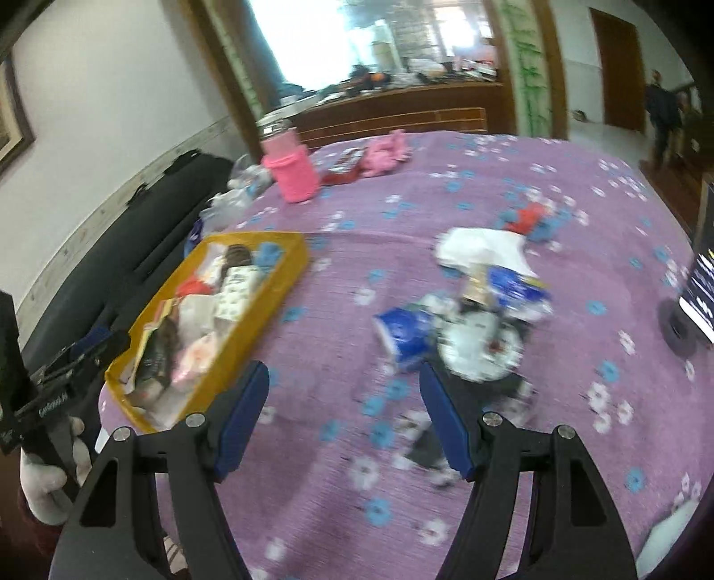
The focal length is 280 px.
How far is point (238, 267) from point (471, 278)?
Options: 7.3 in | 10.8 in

10.8 in

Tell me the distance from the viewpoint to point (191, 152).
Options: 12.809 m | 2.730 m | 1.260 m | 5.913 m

1.260 m

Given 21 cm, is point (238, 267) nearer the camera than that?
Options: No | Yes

No

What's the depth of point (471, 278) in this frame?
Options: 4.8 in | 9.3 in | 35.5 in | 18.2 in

9.3 in

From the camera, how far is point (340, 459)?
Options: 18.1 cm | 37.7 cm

18.1 cm

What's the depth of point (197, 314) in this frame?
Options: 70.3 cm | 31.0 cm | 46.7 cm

31.0 cm

